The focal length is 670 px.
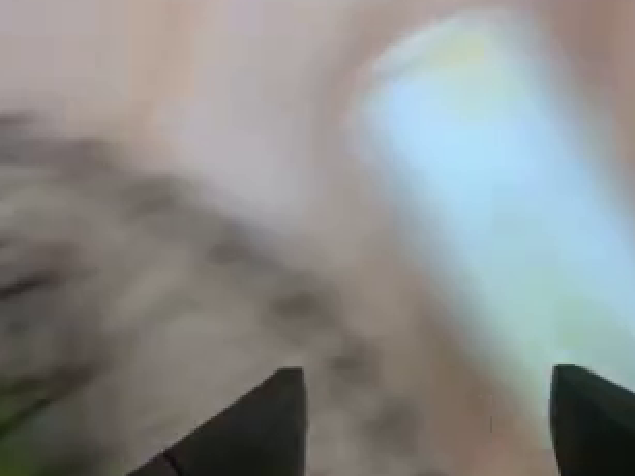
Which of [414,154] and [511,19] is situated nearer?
[414,154]

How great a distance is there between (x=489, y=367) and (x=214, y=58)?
129 mm

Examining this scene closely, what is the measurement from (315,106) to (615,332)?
110 millimetres

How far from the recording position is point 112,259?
0.215 m

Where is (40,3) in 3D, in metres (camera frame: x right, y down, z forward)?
(-0.086, -0.073, 0.220)

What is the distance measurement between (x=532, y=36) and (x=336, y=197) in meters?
0.077

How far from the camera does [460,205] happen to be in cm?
16.1

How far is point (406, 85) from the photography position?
6.45 inches

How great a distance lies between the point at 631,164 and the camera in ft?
0.651

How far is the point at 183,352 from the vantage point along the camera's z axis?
0.705 ft

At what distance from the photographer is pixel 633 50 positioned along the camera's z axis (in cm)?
19.8

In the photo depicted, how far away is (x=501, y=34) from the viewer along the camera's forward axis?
0.165 metres

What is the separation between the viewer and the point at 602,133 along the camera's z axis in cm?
20.0

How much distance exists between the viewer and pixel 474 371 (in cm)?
20.6

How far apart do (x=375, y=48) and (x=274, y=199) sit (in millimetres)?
56

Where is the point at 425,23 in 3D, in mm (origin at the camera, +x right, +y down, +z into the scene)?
(33, -65, 205)

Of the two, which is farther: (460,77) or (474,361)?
(474,361)

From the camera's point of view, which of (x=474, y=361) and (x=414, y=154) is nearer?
(x=414, y=154)

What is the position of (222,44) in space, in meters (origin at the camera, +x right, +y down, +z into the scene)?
(-0.029, -0.059, 0.214)

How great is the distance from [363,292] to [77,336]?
0.092 metres
